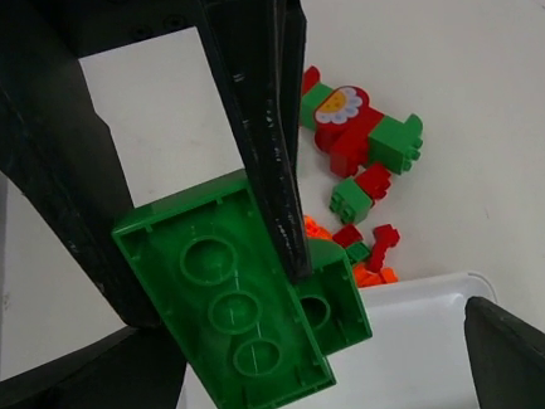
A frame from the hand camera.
Should a stitched panorama frame go on the left or right edge to reveal more space on the side of the gripper opposite the small green square brick near (394,140)?
=> left
Of right or left, which half of the picture lacks the small green square brick near (394,140)?
=> left
